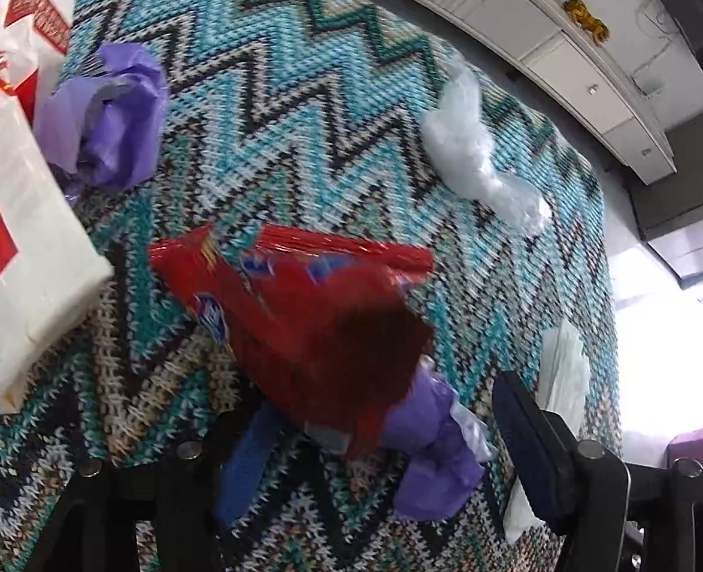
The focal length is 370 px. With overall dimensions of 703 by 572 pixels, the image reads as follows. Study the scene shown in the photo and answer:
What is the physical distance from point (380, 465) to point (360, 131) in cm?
12.1

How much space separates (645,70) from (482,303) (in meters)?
1.897

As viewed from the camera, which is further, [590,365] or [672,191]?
[672,191]

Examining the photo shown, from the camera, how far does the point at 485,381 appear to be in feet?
0.442

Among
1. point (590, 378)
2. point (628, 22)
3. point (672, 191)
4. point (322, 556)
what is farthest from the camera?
point (672, 191)

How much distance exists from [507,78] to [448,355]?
1496mm

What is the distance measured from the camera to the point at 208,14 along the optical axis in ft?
0.381

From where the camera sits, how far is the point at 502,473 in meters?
0.126

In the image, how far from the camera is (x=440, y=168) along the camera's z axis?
15.0 centimetres

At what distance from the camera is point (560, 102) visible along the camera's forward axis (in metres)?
1.189

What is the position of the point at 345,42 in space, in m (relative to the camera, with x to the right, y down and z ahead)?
(-0.005, -0.114, 0.147)

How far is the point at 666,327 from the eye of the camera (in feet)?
4.864

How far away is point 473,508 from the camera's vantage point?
4.57 inches

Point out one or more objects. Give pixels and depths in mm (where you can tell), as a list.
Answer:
- crumpled purple wrapper [432, 452]: 103 mm
- white-and-red paper bag [19, 200]
- red snack bag [306, 308]
- zigzag blanket [288, 74]: 128 mm

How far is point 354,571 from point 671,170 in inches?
85.05

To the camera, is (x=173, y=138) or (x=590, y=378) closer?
(x=173, y=138)

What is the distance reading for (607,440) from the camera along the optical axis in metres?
0.167

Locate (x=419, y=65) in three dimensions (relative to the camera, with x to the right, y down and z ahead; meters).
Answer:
(0.033, -0.115, 0.165)
